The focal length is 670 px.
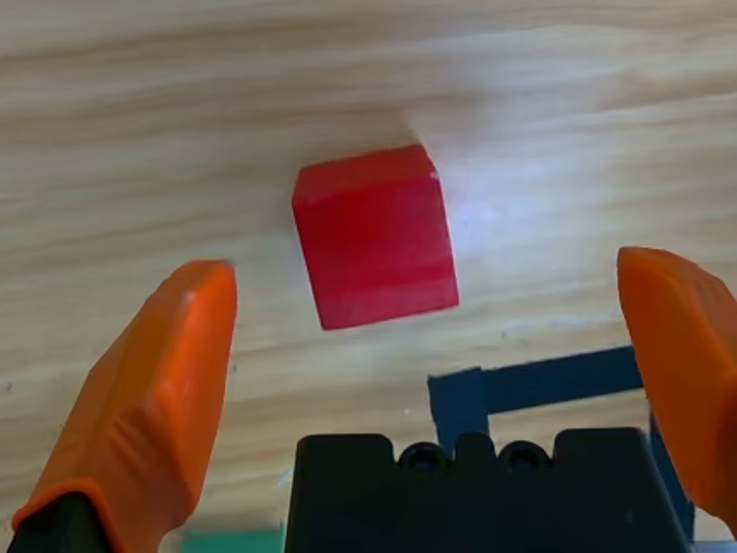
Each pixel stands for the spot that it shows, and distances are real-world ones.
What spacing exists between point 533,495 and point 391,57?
6.30 inches

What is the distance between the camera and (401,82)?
8.07 inches

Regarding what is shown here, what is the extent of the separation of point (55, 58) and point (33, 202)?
0.153 feet

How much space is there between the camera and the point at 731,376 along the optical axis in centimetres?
9.5

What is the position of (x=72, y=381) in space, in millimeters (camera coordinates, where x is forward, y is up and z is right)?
(242, -37, -105)

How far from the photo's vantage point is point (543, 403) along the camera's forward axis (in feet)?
0.832

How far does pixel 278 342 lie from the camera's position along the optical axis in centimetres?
23.9

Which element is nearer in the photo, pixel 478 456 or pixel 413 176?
pixel 478 456

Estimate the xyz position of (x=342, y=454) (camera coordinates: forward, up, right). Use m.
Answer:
(0.077, -0.020, -0.003)

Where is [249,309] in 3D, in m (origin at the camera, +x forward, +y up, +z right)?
(0.234, -0.011, -0.041)

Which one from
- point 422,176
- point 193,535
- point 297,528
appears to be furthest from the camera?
point 193,535

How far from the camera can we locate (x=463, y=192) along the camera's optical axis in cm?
22.0

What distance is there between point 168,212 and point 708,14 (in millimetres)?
182

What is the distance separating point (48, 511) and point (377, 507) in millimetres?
43

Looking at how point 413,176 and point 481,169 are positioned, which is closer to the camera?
point 413,176

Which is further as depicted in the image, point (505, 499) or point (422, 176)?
point (422, 176)

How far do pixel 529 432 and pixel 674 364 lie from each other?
0.153 metres

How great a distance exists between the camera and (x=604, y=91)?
208mm

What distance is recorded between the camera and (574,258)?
23.1cm

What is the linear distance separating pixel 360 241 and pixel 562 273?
0.281 feet

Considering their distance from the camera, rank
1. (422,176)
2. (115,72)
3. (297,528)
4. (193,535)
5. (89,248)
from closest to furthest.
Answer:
(297,528) → (422,176) → (115,72) → (89,248) → (193,535)

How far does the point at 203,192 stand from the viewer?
217 mm

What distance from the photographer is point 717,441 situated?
3.90 inches
